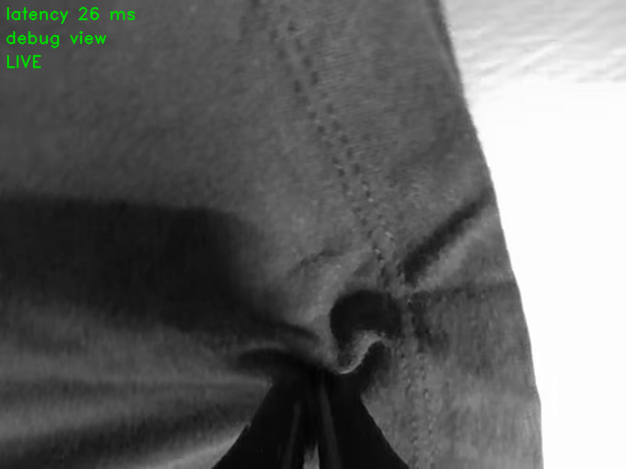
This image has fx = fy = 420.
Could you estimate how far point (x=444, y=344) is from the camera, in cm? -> 9.5 cm
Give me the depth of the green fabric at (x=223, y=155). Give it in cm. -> 8.5 cm
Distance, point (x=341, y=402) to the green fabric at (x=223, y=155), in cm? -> 5.2 cm
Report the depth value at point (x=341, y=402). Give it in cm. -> 7.3 cm
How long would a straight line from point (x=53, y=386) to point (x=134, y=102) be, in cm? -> 6.5 cm
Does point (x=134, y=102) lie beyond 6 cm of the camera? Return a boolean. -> true
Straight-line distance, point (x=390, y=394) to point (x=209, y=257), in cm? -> 5.2 cm
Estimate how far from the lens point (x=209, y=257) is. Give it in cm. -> 9.1 cm
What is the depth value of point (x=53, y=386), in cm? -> 9.3 cm
